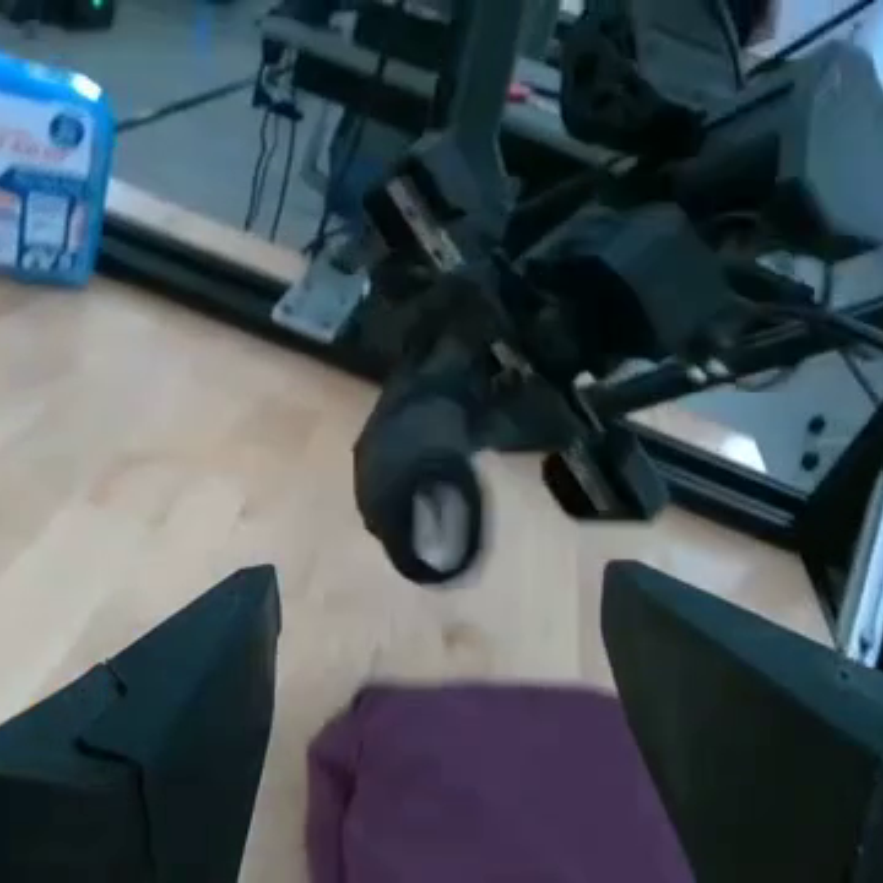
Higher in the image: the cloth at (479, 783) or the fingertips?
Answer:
In the image, the fingertips appear higher than the cloth at (479, 783).
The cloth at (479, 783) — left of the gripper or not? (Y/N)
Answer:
N
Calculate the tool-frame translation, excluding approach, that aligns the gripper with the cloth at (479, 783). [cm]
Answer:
You'd move 2.7cm to the right and 14.4cm down.
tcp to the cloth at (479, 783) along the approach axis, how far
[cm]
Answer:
11.8cm from the fingertips.
